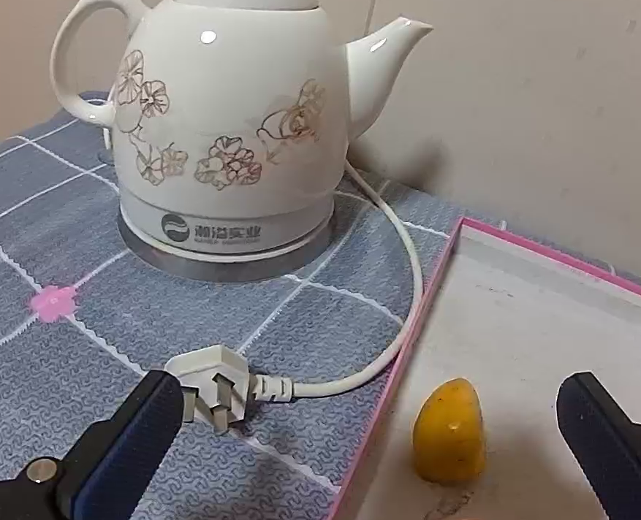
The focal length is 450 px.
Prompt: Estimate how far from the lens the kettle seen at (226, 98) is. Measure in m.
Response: about 0.201 metres

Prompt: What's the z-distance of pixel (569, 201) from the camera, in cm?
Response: about 33.6 centimetres

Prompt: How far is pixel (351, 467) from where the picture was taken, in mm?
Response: about 153 millimetres

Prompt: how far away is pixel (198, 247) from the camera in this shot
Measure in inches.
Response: about 9.8 inches

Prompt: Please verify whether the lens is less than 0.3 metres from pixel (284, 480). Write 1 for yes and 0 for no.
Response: 1

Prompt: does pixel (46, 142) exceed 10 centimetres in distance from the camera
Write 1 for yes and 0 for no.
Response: 1

